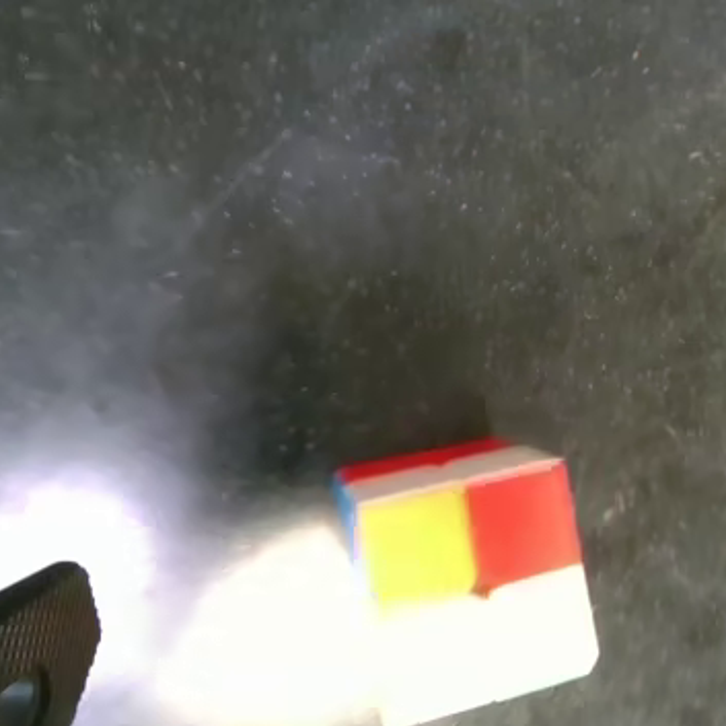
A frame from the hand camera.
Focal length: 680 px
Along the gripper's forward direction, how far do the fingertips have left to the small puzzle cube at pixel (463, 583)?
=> Roughly 4.0 cm
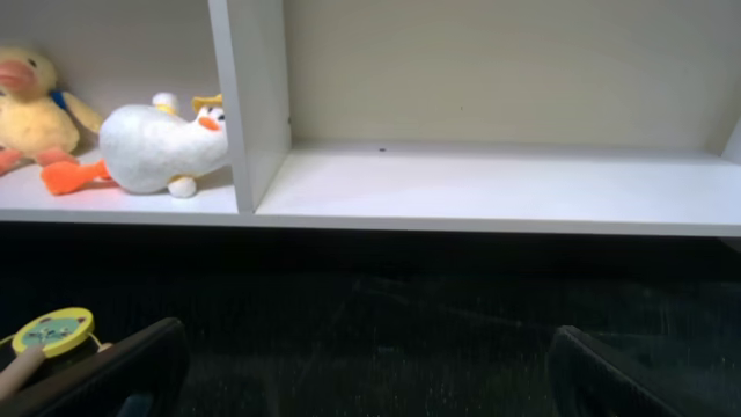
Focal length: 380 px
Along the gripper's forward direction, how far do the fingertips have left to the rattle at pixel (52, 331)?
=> Roughly 14.2 cm
